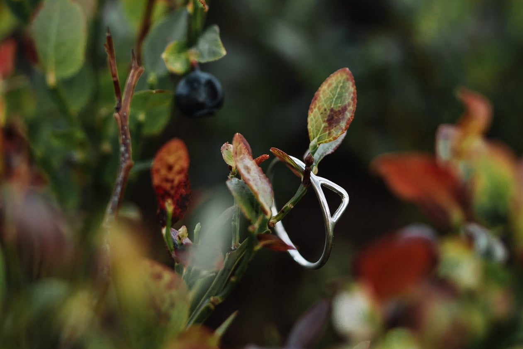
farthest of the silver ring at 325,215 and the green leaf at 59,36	the green leaf
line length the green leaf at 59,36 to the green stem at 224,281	7 cm
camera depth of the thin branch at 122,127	18 cm
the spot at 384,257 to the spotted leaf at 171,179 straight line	4 cm
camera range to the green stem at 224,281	18 cm
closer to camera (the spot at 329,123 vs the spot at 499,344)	the spot at 329,123
